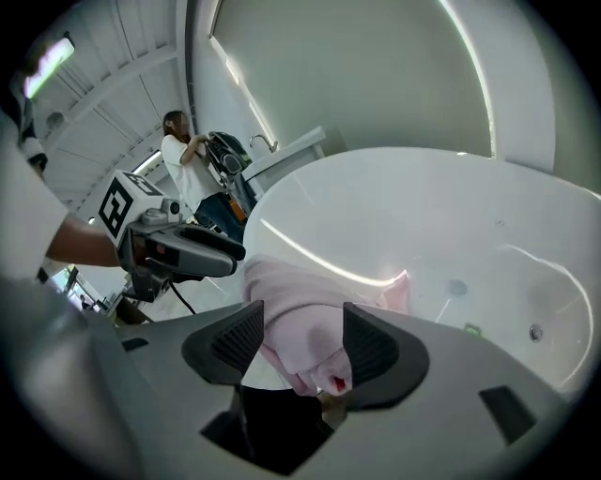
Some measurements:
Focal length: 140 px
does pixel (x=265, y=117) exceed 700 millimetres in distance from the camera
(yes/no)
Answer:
yes
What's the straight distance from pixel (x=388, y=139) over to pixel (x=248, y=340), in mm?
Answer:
Looks like 915 millimetres.
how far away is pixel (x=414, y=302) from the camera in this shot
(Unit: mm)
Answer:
445 millimetres, roughly.
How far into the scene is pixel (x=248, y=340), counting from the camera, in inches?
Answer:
Somewhere near 2.7 inches.
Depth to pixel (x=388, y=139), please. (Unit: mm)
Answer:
Its depth is about 596 millimetres.
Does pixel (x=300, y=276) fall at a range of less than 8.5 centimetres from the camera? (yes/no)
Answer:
no
